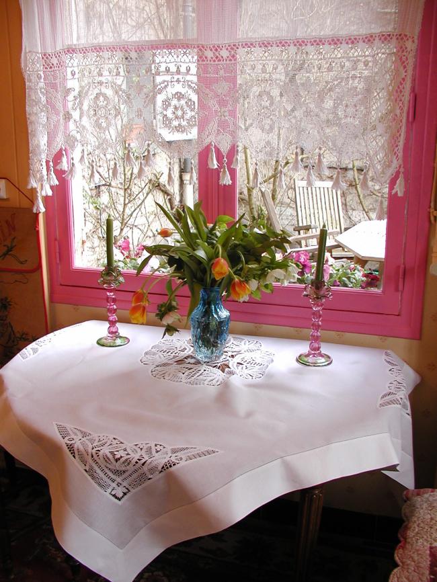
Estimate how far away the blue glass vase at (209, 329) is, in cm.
161.0
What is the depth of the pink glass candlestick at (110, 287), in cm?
181.8
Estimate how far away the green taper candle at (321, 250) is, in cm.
158.4
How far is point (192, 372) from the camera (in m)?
1.649
